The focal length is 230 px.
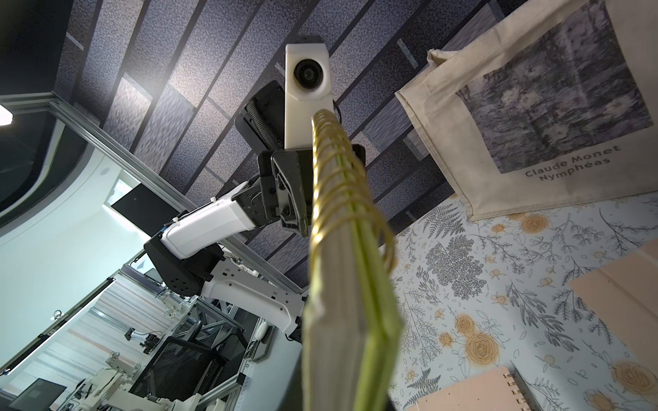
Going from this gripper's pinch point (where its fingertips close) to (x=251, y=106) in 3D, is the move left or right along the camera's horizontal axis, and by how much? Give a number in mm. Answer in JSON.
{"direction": "left", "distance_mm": 91}

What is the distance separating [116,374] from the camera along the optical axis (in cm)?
83.8

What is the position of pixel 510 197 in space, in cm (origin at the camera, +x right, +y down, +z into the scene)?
(33.6, -1.8, 43.3)

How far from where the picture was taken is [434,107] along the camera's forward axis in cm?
40.2

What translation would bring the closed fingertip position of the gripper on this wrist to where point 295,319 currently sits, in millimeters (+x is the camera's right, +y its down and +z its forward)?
(-72, 157, 362)

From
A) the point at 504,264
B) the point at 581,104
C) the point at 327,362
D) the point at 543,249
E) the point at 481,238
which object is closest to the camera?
the point at 327,362

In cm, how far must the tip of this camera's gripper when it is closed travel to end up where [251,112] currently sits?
24.3

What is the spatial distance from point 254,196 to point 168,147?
55.0cm

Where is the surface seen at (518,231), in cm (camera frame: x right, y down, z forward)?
(33.2, 4.0, 41.0)

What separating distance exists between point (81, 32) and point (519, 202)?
103.8cm

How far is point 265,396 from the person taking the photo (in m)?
0.648

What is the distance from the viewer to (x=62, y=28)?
555 mm

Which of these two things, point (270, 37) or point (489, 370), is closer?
point (489, 370)

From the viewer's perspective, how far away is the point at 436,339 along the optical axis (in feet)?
1.299

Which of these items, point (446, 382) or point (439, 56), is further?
point (439, 56)

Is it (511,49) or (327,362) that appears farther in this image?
(511,49)

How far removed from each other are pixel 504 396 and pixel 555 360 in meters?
0.072

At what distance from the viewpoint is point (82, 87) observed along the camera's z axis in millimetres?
619

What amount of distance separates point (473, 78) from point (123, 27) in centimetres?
75.8

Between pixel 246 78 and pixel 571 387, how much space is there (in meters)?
0.745

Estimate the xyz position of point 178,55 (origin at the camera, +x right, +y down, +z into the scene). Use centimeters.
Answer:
(-37.3, -34.4, 55.8)

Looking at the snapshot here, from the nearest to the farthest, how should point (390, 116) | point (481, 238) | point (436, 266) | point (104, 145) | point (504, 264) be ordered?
point (504, 264)
point (481, 238)
point (436, 266)
point (390, 116)
point (104, 145)

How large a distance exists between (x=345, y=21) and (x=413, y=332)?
61.4 cm

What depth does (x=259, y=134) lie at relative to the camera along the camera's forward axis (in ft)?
0.899

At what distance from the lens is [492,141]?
0.391 metres

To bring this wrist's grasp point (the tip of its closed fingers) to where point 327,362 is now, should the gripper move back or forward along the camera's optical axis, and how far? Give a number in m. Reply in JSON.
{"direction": "back", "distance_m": 0.044}

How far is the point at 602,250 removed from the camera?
30.8cm
